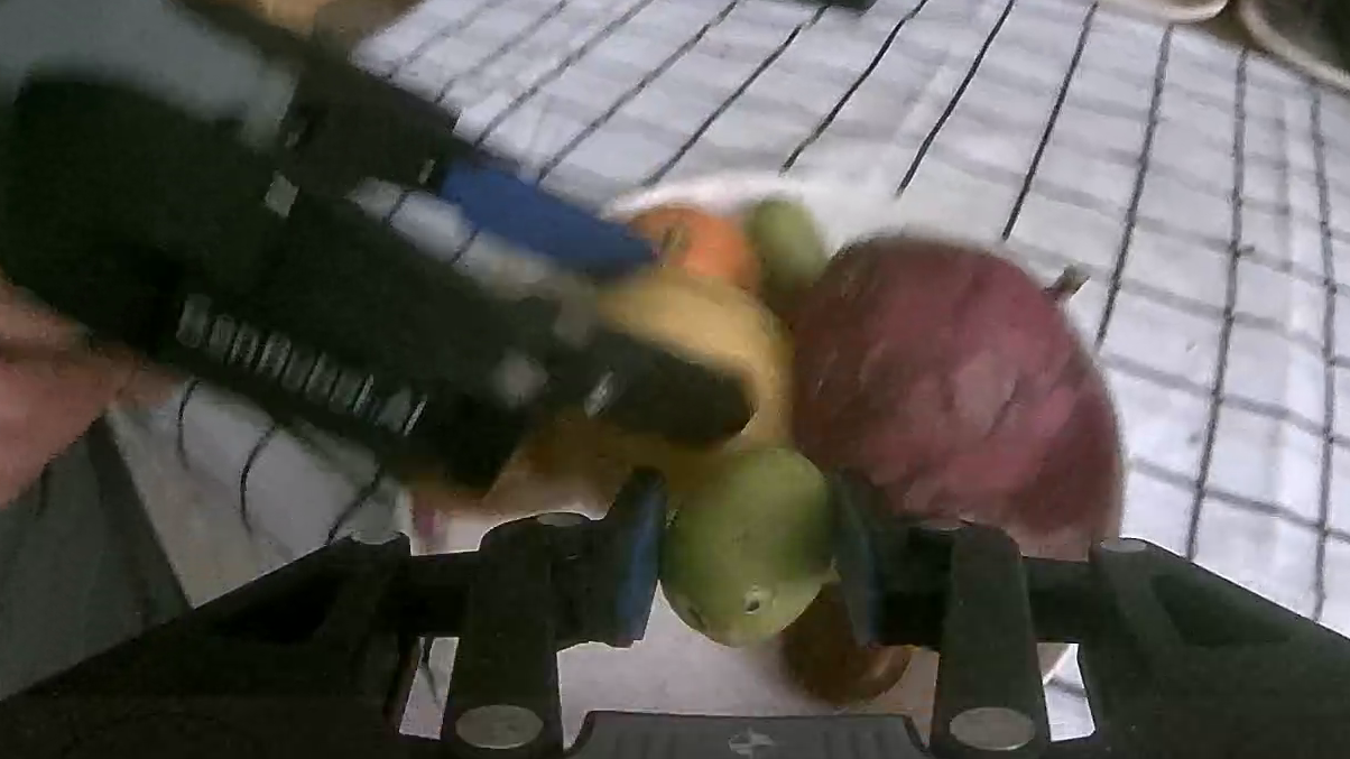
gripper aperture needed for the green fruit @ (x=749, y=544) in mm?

32

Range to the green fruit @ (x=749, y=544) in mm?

125

